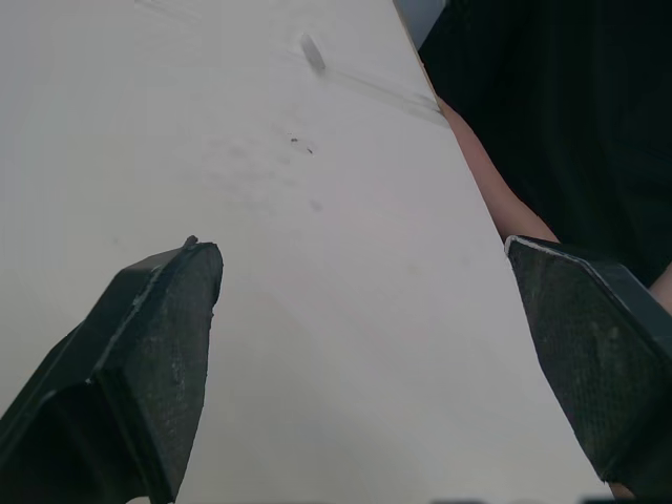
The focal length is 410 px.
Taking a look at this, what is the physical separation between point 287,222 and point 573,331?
141mm

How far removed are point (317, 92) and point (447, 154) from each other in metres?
0.117

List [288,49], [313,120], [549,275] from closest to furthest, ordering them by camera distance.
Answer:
[549,275], [313,120], [288,49]

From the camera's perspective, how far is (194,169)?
197 millimetres

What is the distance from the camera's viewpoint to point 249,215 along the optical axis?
188mm

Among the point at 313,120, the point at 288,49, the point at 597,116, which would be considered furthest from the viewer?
the point at 597,116

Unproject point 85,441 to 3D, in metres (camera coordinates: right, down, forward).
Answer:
(-0.033, 0.025, 0.055)

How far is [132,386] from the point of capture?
0.057 meters

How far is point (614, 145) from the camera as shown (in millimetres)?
455

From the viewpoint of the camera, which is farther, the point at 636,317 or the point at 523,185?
the point at 523,185

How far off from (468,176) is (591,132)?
24.8 cm

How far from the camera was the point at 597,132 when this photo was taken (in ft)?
1.516

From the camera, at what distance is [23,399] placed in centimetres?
5.3

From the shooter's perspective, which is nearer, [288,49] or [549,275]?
[549,275]

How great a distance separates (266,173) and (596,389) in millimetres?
181

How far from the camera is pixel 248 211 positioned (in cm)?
18.9

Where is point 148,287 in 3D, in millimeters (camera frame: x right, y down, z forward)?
(-30, 5, 67)

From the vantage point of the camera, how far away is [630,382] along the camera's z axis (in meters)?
0.060

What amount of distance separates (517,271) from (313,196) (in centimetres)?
13.8

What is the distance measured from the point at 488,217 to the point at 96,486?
0.273m

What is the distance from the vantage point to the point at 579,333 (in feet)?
0.233

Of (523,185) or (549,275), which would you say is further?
(523,185)

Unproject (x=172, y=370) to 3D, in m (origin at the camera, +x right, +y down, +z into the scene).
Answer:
(-0.027, 0.019, 0.069)
